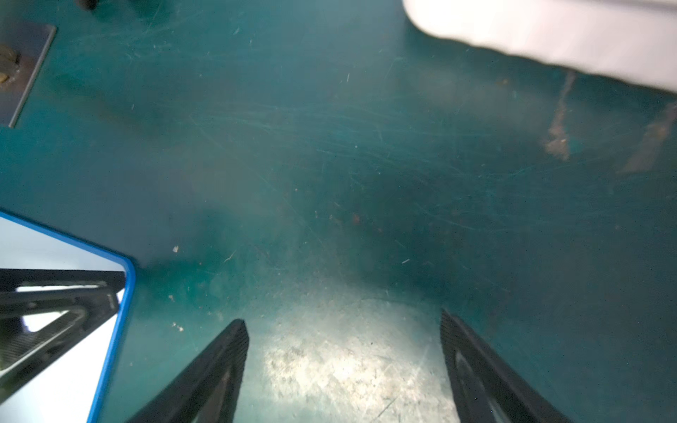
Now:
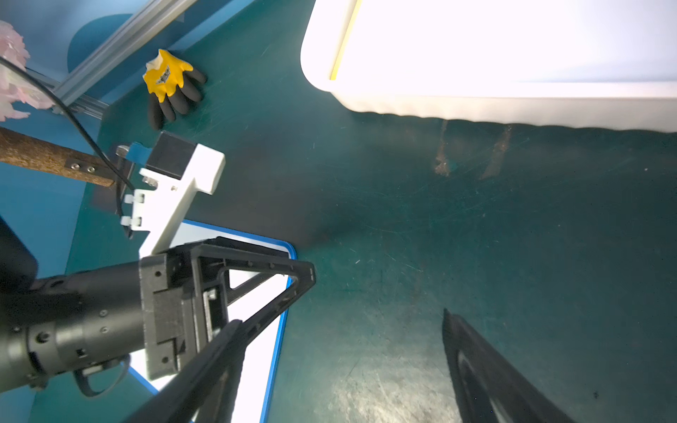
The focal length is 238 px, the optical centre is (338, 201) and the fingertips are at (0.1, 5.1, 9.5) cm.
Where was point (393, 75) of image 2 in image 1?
out of view
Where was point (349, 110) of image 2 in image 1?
[418, 31]
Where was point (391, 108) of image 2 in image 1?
[507, 33]
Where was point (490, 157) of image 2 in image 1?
[638, 142]
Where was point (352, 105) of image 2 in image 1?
[431, 21]
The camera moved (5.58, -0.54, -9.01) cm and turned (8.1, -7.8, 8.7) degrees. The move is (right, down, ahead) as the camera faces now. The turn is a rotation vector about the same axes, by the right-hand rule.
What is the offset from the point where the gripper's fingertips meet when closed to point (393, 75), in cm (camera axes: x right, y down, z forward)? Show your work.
Match in image 1: out of view, so can't triangulate
Depth by eye ≈ 25.9 cm
Right of the camera ≈ 6.0 cm
Down from the camera ≈ -12.8 cm
From the fingertips = (right, down, depth) - fingertips = (6.0, -12.8, 25.9) - (0.1, 5.1, 9.5) = (5.9, -17.9, 16.4) cm
Between the fingers? no
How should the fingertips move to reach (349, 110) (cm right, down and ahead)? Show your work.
Match in image 1: (418, 31)
Lens distortion: small
With the camera's turn undone = (418, 31) rotated by (-8.1, 7.8, -8.7) degrees = (423, 59)
Shift in x = 423 - 349 = 74 px
Pixels from centre = 423 - 338 = 85 px
Depth = (focal length × move right - pixels from centre × move ahead) / shift = (238 × 5.58 - 85 × (-9.01)) / 74 = (1328.04 - (-765.85)) / 74 = 2093.89 / 74 = 28.3 cm
Right of the camera ≈ 1.4 cm
Down from the camera ≈ -10.1 cm
From the fingertips = (right, down, depth) - fingertips = (1.4, -10.1, 28.3) - (0.1, 5.1, 9.5) = (1.3, -15.2, 18.8) cm
Between the fingers? no
